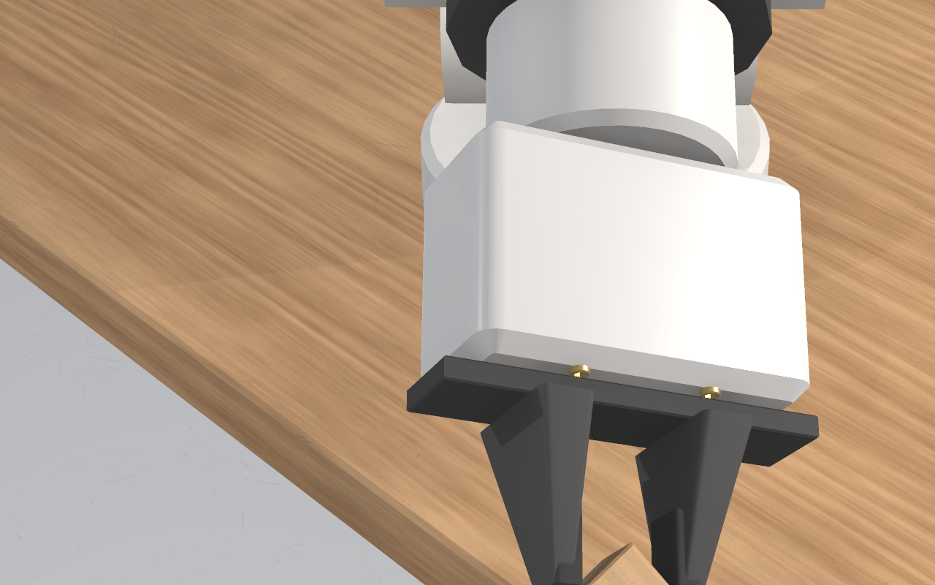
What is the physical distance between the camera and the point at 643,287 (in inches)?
20.20

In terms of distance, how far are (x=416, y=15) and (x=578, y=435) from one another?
1.902 feet

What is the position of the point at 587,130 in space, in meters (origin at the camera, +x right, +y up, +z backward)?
(0.029, 0.039, -0.524)

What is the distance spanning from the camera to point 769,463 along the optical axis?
54.6 cm

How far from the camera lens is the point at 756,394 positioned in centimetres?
51.9

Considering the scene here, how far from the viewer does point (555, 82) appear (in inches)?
20.75

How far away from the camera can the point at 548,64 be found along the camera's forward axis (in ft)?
1.740

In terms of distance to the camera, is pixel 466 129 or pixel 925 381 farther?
pixel 466 129

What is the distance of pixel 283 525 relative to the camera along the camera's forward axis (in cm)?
191.7

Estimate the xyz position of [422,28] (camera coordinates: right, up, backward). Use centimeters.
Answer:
(-2.1, 12.6, -104.1)

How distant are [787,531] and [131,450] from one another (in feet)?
4.357

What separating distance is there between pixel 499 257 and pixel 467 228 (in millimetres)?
15

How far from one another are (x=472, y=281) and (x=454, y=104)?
1.369 ft

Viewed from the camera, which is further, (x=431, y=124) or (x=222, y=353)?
(x=431, y=124)

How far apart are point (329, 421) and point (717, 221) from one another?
299 millimetres

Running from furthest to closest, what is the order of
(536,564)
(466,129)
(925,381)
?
(466,129), (925,381), (536,564)

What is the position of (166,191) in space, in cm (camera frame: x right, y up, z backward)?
(-12.8, 4.3, -92.7)

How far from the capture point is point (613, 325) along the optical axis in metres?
0.506

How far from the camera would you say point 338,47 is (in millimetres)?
1027

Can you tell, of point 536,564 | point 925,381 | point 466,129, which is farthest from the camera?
point 466,129

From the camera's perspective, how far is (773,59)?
1.011 m

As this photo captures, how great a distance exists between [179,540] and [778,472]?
1.198m
